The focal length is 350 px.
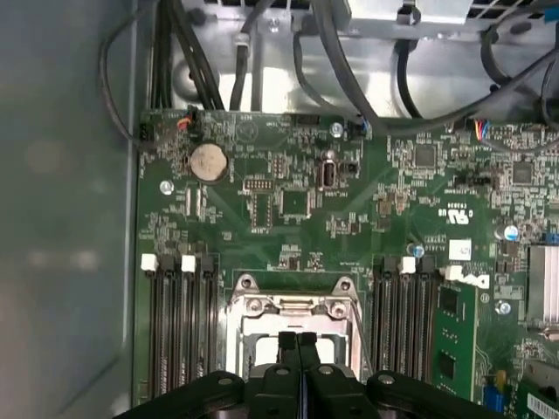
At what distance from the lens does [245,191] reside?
195mm

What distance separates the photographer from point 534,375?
0.171 m

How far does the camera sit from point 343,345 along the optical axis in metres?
0.192

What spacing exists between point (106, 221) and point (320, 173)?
111mm

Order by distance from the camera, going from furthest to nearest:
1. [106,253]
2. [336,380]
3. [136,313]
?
[136,313], [106,253], [336,380]

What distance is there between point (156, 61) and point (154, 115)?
39 millimetres

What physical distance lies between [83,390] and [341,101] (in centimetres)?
19.8

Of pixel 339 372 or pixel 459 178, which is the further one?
pixel 459 178

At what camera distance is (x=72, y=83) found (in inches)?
5.12

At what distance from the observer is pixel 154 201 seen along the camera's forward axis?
0.635ft

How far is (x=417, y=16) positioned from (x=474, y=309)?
5.18 inches

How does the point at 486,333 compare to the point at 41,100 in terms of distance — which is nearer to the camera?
the point at 41,100

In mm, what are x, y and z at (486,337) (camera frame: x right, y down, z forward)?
(121, 72, 199)

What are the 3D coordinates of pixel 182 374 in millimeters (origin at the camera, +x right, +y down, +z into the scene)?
(-53, 90, 192)

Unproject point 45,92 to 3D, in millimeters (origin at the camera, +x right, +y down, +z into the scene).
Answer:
(-77, -40, 113)

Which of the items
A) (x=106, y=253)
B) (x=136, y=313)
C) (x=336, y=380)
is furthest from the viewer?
(x=136, y=313)

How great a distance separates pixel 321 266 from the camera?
196 mm

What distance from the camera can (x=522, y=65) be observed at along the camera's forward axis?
0.213 m

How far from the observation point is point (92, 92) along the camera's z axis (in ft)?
0.479

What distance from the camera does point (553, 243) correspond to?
0.197 metres

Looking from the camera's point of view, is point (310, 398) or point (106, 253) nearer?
point (310, 398)

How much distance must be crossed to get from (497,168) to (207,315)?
0.605 ft

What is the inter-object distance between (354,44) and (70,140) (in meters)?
0.167
